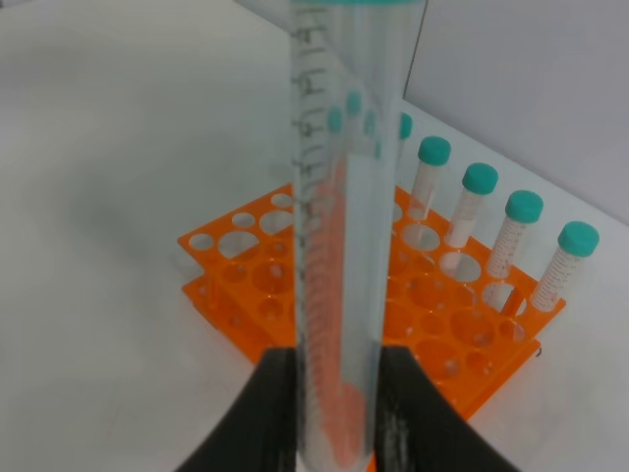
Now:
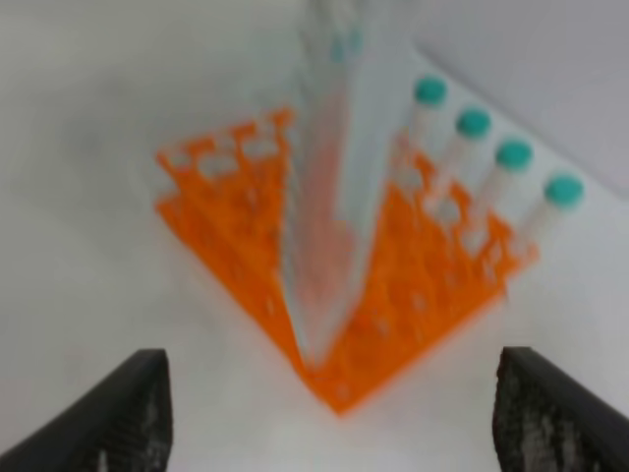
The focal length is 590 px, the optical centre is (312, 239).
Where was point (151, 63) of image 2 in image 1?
[165, 147]
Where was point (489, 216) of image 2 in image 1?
[511, 272]
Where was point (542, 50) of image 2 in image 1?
[541, 102]
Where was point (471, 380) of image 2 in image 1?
[511, 440]
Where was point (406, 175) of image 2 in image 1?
[423, 236]
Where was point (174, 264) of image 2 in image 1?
[201, 344]
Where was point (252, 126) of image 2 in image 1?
[268, 200]
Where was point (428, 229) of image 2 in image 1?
[451, 289]
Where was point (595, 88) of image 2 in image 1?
[598, 133]
